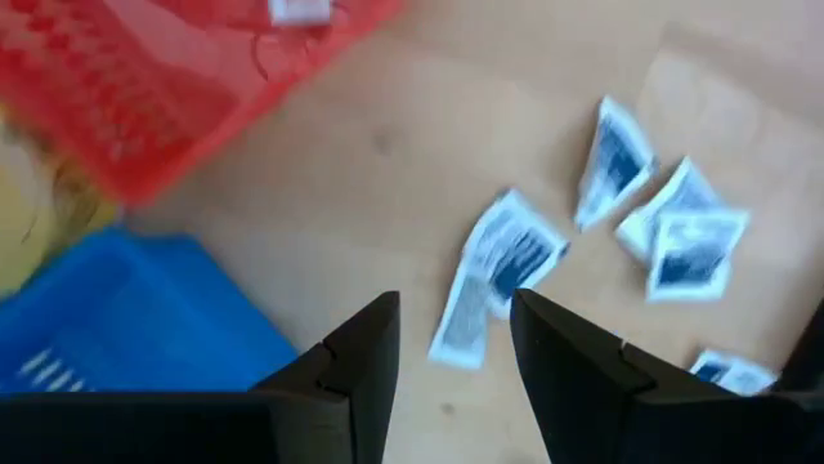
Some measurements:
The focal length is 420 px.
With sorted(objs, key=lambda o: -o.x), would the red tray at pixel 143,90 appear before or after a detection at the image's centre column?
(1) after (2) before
(1) after
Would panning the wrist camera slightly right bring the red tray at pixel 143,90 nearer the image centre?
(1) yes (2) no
(2) no
